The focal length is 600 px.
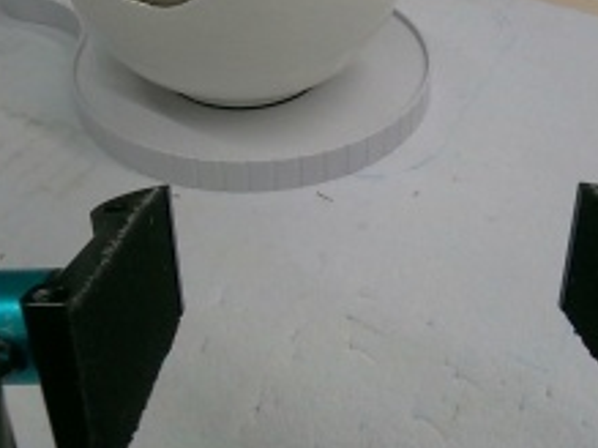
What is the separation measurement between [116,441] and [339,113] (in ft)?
0.63

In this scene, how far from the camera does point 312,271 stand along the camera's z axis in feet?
0.68

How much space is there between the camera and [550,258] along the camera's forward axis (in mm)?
212

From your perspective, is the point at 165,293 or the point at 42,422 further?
the point at 42,422

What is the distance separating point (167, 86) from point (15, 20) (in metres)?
0.15

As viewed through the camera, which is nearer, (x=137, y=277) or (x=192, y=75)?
(x=137, y=277)

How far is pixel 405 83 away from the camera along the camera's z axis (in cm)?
27.1

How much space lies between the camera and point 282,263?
0.693 ft

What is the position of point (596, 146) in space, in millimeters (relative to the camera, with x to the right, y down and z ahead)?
(132, -34, 259)

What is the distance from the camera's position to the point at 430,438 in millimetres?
164

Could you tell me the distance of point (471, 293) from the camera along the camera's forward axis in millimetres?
200

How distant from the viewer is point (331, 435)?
0.541ft

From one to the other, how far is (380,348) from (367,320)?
11mm

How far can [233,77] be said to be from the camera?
0.725ft

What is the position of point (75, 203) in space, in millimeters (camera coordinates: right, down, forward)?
(-86, -8, 233)

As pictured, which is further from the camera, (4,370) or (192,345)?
(192,345)

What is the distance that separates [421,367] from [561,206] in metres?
0.10

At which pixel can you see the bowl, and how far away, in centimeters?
(241, 12), 19.6 centimeters
